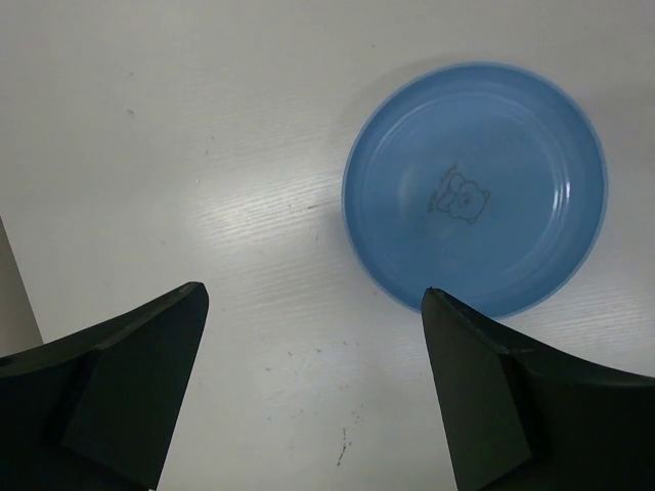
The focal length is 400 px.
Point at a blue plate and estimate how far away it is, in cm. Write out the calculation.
Location: (476, 176)
Endpoints: (345, 175), (605, 201)
Size in pixels = √((605 − 345)² + (201 − 175)²) = 261 px
Physical size ≈ 19.6 cm
Depth = focal length × physical size / size in pixels = 400 × 19.6 / 261 = 30.0 cm
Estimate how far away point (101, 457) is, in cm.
8.5
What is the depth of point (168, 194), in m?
0.352
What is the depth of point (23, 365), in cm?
7.3
